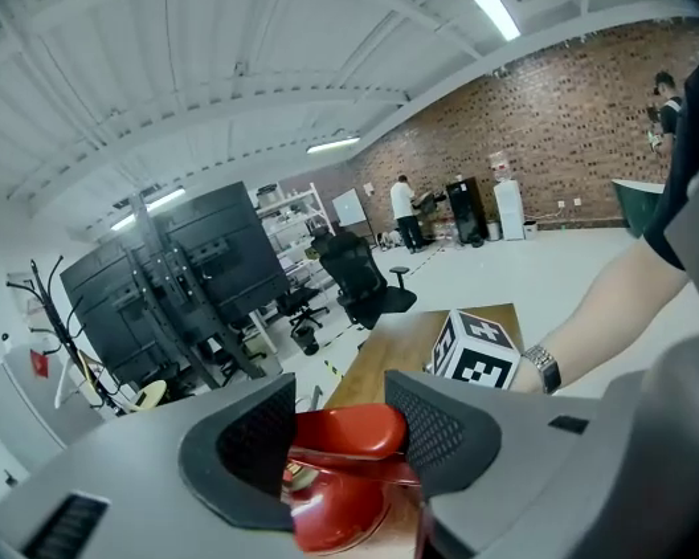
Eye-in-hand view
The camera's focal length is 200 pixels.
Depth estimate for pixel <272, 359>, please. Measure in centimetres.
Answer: 121.1
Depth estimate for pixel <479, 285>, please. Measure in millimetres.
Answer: 2044
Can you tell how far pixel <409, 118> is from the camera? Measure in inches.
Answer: 119.0
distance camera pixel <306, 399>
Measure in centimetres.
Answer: 154.0
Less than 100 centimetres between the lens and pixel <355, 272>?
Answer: No
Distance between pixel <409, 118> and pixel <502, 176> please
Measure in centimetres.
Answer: 198.2
